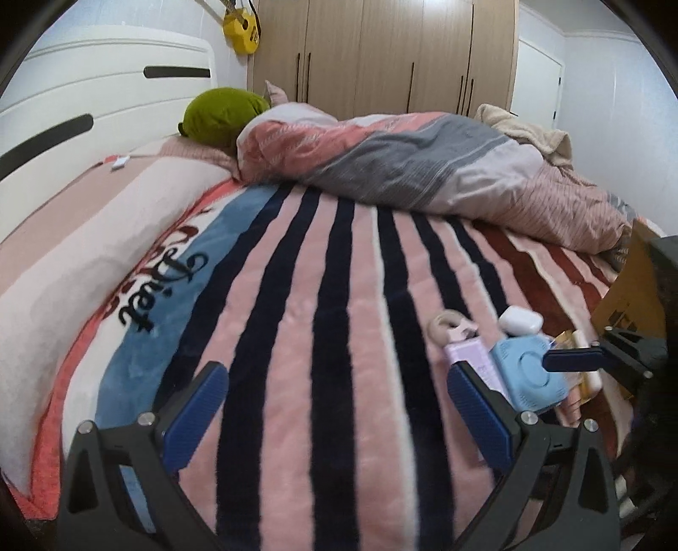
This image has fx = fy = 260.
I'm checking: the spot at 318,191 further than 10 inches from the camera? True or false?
true
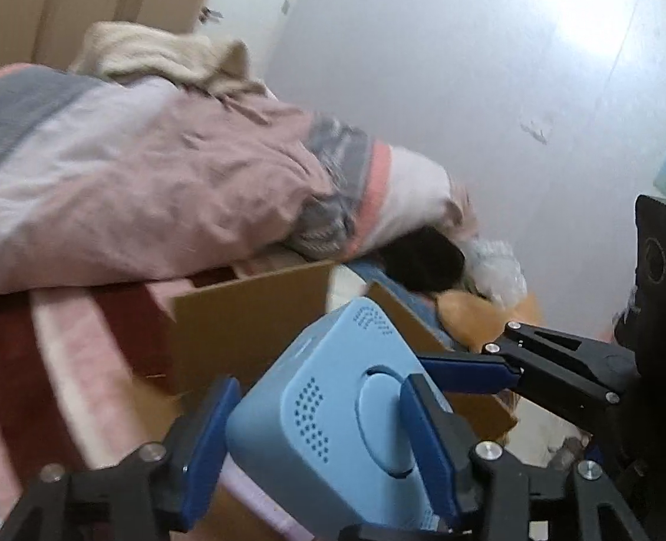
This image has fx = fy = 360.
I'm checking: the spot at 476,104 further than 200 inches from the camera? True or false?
false
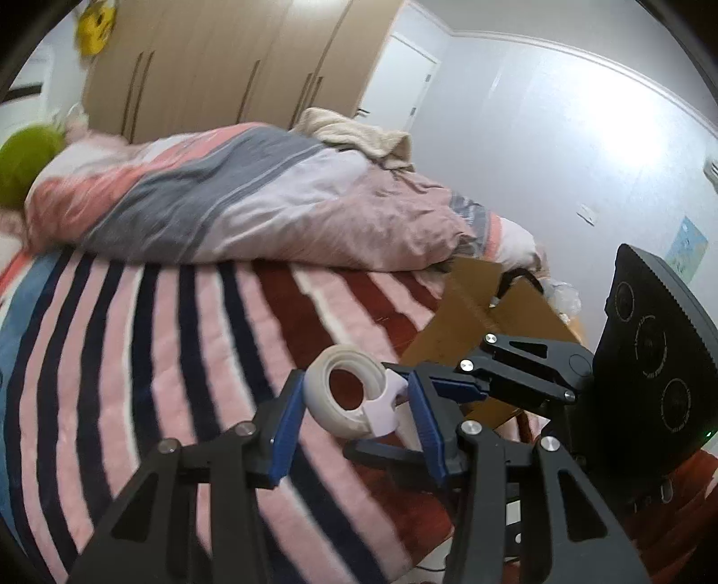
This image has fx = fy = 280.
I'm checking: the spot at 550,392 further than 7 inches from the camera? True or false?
false
